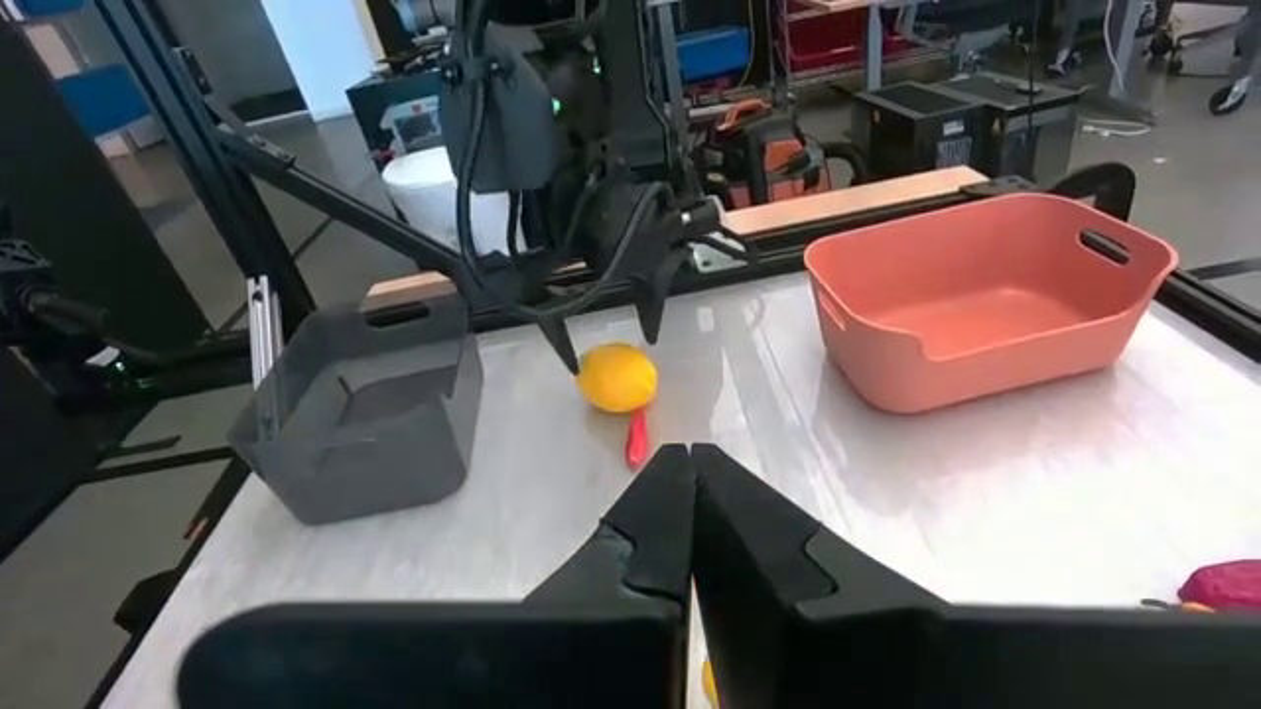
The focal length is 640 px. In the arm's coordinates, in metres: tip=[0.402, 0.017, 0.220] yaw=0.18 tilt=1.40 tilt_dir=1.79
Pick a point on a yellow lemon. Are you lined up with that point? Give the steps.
Yellow lemon: pixel (615, 367)
Where the gripper would land, going straight down: below the picture
Gap right in the picture: about -0.061 m
Gap up in the picture: about 0.316 m
Picture right, in the arm's axes = (cos(yaw), sin(yaw)) = (cos(0.18), sin(0.18)) = (0.984, 0.179)
Picture up, in the arm's axes = (-sin(yaw), cos(yaw)) = (-0.179, 0.984)
Move = gap right * picture right + gap up * picture up = -0.061 * (0.984, 0.179) + 0.316 * (-0.179, 0.984) = (-0.117, 0.300) m
Target = tip + move = (0.402, 0.017) + (-0.117, 0.300) = (0.285, 0.317) m
Length of the move = sqrt((-0.117)^2 + 0.300^2) = 0.322 m
Lined up (within 0.02 m)? 0.322 >= 0.02, so no
